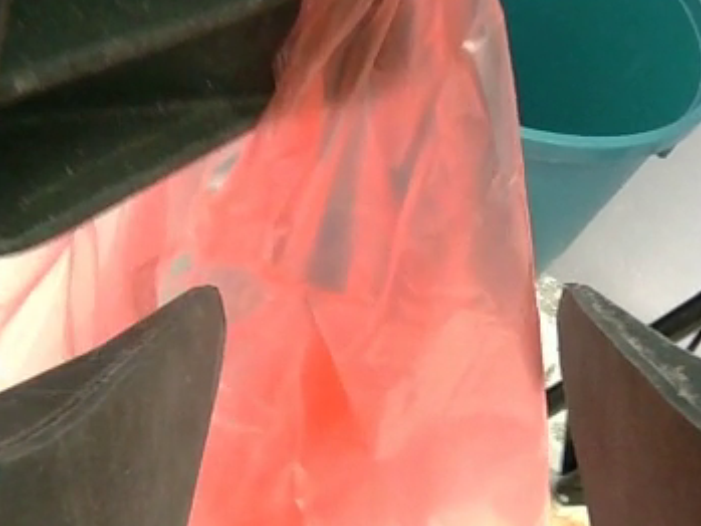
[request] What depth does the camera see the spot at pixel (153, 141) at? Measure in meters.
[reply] around 0.094m
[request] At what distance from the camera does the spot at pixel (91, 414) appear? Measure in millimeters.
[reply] around 90mm
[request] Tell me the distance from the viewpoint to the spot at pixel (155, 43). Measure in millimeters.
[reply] around 74mm
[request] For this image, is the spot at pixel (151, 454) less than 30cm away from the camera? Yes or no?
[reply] yes
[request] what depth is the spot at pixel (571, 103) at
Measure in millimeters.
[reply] around 458mm
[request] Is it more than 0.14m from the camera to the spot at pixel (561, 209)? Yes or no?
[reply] yes
